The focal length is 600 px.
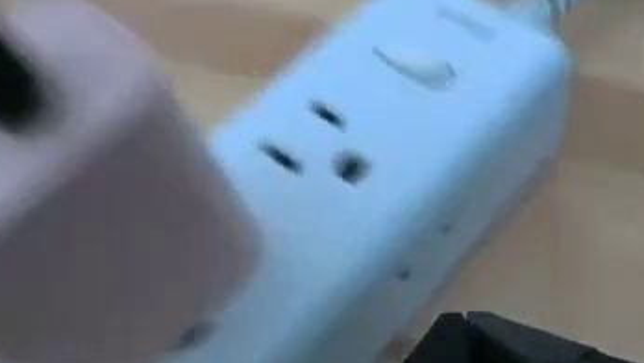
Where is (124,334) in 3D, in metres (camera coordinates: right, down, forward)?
(-0.028, 0.022, 0.088)

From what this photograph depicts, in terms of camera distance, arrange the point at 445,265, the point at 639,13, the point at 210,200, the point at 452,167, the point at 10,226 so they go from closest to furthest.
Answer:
the point at 10,226 → the point at 210,200 → the point at 452,167 → the point at 445,265 → the point at 639,13

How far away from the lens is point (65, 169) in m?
0.071

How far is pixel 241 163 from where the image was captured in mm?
122

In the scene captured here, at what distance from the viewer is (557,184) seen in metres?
0.154

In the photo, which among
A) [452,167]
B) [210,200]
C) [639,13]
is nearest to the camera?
[210,200]

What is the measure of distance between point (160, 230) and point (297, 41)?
0.134 meters

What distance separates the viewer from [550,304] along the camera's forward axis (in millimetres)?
135

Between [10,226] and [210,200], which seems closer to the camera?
[10,226]

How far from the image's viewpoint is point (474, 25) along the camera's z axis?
0.132 m

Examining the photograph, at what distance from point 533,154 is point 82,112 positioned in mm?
104

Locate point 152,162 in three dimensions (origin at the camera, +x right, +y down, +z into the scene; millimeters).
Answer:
(-21, -2, 79)

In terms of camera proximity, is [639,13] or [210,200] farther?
[639,13]

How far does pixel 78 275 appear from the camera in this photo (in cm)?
7.7

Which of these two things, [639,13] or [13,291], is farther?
[639,13]

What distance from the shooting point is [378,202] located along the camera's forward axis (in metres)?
0.111

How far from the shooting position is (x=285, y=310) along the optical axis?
10.0 cm

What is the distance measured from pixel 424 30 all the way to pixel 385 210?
4.7 cm

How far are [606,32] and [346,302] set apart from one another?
135 mm

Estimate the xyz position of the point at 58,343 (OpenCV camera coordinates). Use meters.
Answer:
(-0.034, 0.021, 0.081)

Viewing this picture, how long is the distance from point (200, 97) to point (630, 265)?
0.137 metres

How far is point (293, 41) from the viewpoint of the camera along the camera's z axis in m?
0.206

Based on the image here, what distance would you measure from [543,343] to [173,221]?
5.6 centimetres
